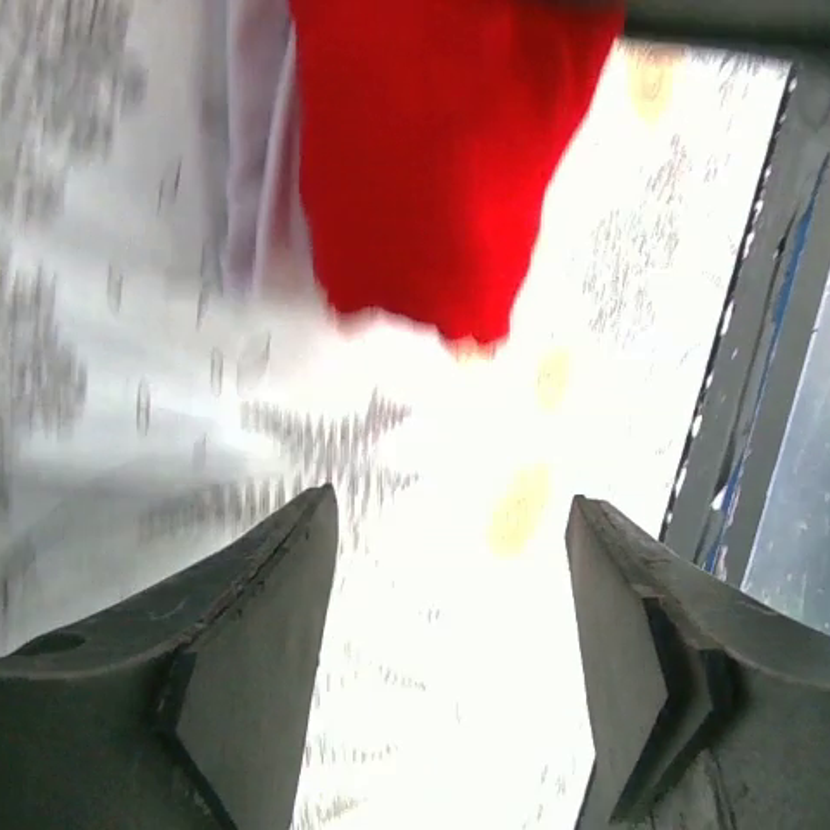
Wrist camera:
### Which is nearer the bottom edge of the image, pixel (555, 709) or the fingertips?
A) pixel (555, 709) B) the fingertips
A

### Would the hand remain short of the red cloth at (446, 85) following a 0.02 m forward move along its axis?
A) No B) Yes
B

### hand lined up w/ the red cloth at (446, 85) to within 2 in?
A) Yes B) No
B

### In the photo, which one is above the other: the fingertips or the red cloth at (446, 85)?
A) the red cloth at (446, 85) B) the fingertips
A

